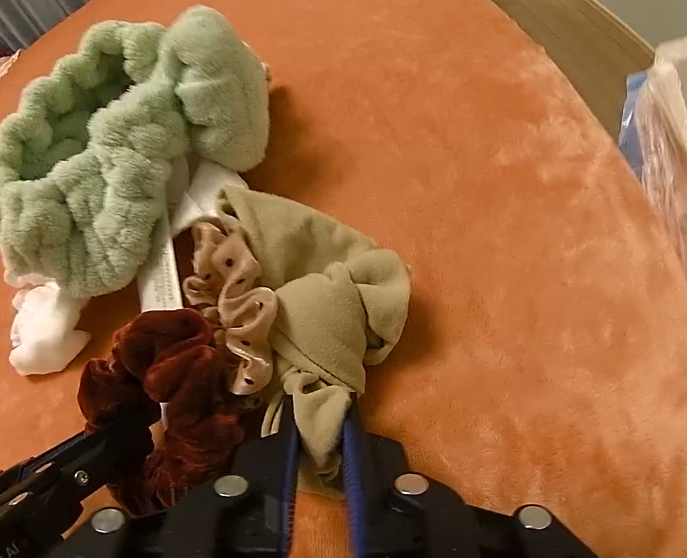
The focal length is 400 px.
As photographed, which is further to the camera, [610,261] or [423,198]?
[423,198]

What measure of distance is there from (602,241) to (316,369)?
0.451ft

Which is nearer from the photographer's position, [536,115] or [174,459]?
[174,459]

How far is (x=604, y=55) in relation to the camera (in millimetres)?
915

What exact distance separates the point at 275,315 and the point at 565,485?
0.12 meters

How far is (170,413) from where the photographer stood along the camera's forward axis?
0.12 m

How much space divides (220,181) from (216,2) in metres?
0.42

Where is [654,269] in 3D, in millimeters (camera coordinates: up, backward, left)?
(7, -143, -142)

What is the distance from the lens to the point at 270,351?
12.4 centimetres

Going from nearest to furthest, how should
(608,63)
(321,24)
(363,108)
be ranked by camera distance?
1. (363,108)
2. (321,24)
3. (608,63)

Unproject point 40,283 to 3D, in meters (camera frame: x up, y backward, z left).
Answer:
(0.001, -0.213, 0.201)

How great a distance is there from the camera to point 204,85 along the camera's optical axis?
0.15 metres

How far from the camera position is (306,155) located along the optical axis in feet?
0.71

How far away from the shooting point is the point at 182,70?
0.511 ft

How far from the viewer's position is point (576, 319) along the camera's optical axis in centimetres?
14.0

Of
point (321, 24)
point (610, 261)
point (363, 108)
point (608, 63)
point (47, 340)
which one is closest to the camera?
point (610, 261)

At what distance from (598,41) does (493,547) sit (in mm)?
1475

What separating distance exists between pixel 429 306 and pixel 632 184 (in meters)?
0.14

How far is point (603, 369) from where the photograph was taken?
0.13 meters

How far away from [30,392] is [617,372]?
1.037ft

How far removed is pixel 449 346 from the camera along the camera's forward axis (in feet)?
0.48

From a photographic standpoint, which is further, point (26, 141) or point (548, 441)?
point (26, 141)

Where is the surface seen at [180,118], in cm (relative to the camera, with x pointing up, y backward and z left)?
(7.6, -16.6, 7.4)
